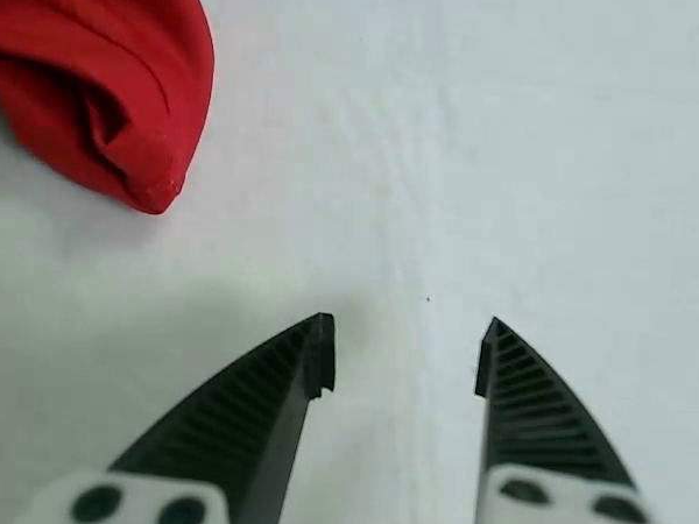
Prompt: which one closer to camera, the spot at pixel column 696, row 249 or the spot at pixel column 98, row 427? Answer in a sentence.
Response: The spot at pixel column 98, row 427 is in front.

Prompt: which one closer to camera, the spot at pixel column 684, row 425 or the spot at pixel column 27, row 108? Answer in a sentence.
Response: The spot at pixel column 27, row 108 is in front.

Prompt: Depth estimate for the spot at pixel column 107, row 219, please. [centimetres] No need to be exact. Answer in a sentence.
Response: That's 15 cm.

Prompt: What distance separates the spot at pixel column 394, row 489 from the camera? [centimetres] No need to be exact. Answer in a sentence.
Response: I'd say 15 cm.

Prompt: From the camera, how far is the spot at pixel column 463, row 257? [centimetres] No need to be exact. Answer in a sentence.
Response: That's 17 cm.

